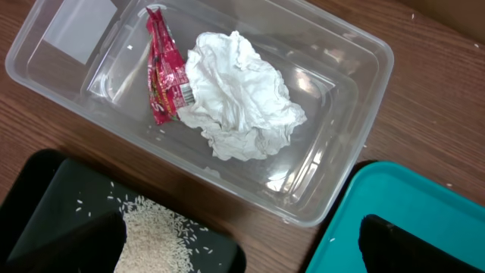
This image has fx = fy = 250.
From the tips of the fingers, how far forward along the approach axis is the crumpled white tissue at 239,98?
0.209 metres
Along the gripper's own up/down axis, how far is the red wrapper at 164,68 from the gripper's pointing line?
Up 0.016 metres
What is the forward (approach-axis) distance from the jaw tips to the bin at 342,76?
0.256 metres
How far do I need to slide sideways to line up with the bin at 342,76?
Right 0.131 metres
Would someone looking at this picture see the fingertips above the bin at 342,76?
No
